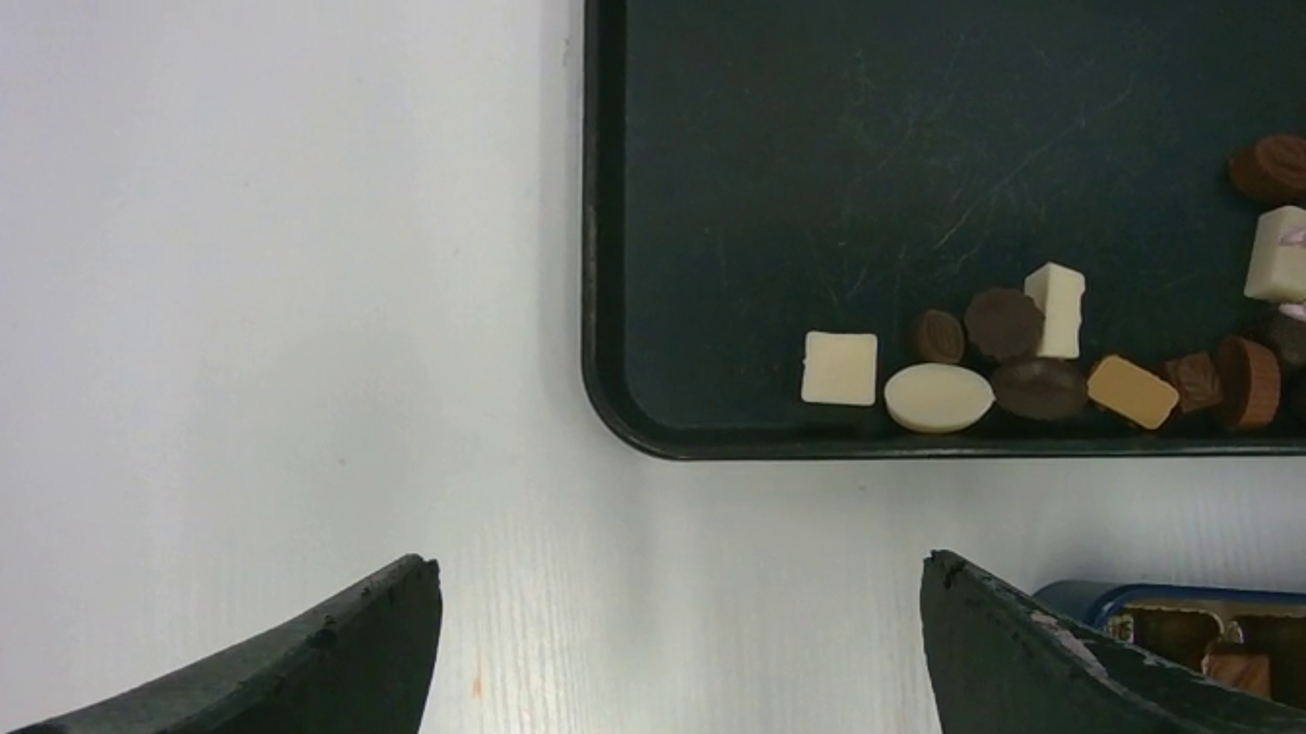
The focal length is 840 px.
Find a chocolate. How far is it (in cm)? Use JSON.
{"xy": [1037, 383], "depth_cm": 31.4}
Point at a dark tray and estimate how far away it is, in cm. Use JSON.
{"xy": [878, 148], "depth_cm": 34.6}
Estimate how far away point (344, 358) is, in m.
0.34
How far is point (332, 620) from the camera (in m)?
0.11
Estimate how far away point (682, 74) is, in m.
0.35
